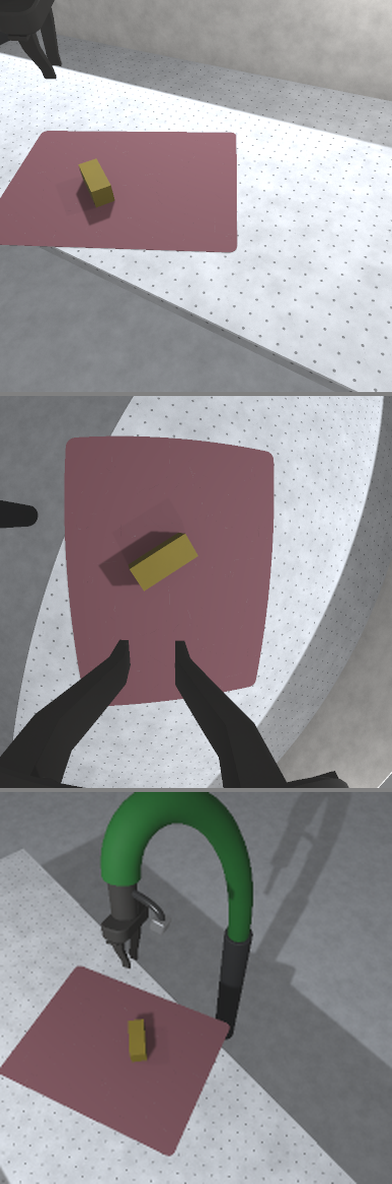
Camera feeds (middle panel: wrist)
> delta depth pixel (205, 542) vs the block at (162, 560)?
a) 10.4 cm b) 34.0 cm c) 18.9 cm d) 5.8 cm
d
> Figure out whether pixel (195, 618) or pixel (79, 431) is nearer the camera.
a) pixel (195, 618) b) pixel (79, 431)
a
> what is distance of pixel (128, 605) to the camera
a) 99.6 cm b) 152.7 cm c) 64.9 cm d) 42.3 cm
d
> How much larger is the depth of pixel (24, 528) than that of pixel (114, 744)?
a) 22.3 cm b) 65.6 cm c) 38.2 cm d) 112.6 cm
c
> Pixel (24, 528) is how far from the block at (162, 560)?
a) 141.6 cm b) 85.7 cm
b
